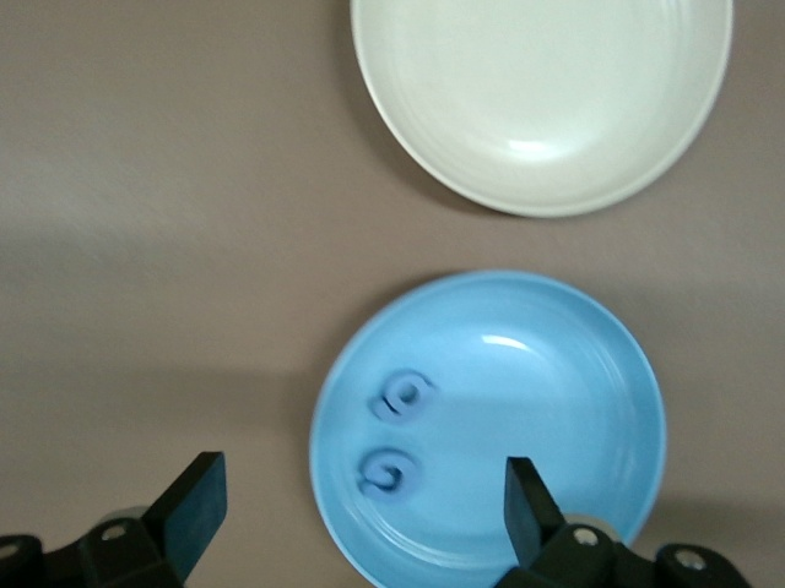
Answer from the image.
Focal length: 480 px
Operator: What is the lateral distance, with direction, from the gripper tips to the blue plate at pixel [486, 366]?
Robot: Approximately 0.062 metres right.
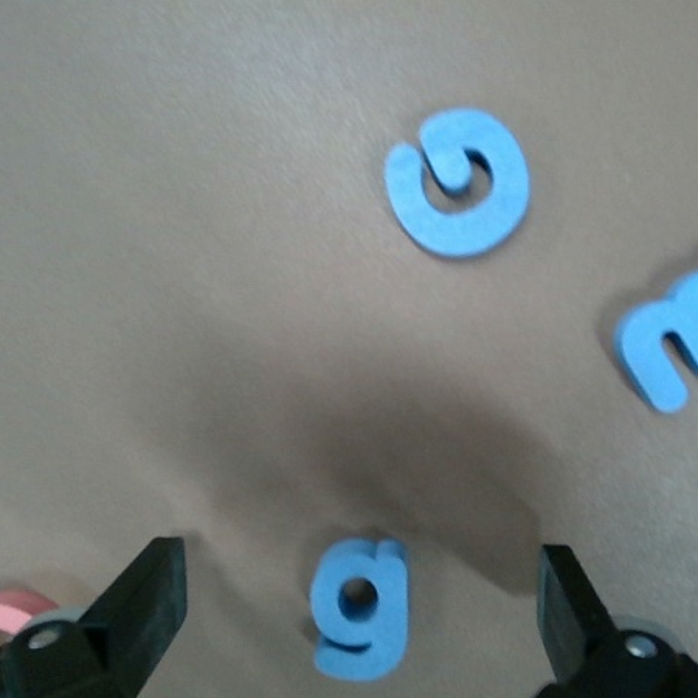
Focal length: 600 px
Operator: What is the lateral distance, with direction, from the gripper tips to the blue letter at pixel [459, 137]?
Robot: Approximately 0.024 metres right.
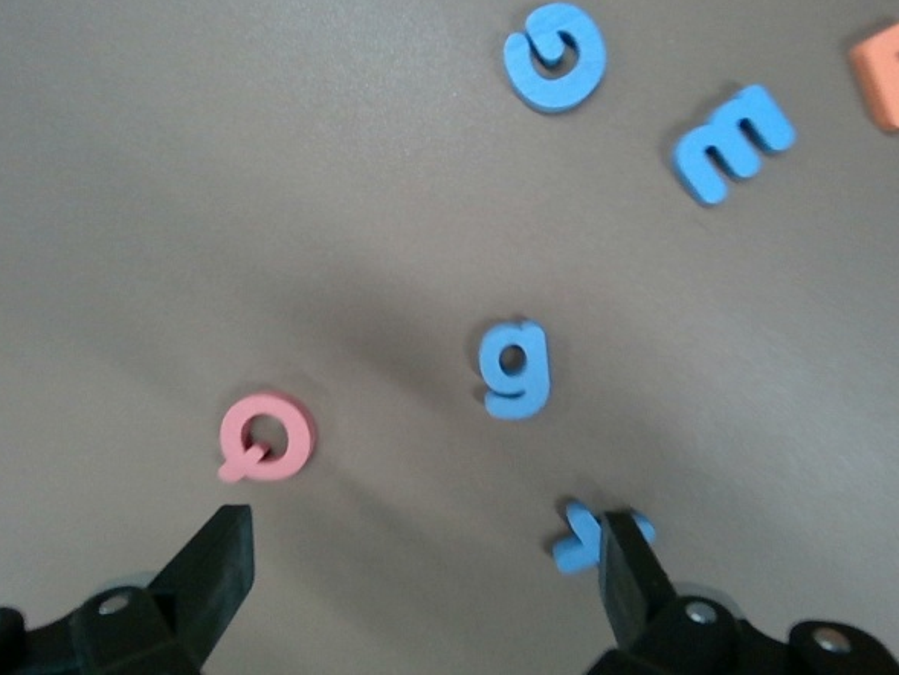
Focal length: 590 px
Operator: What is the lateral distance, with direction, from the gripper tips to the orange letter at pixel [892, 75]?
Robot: Approximately 0.150 metres right.
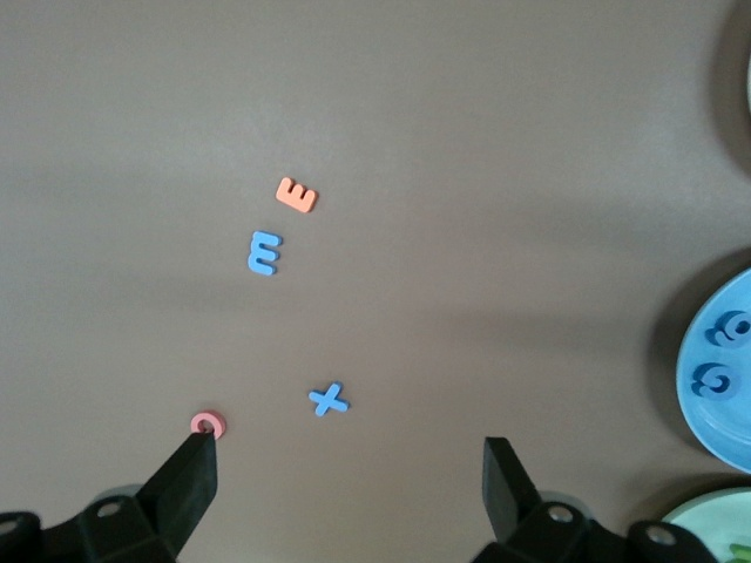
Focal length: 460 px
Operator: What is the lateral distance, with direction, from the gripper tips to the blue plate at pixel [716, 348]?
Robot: Approximately 0.293 metres right.
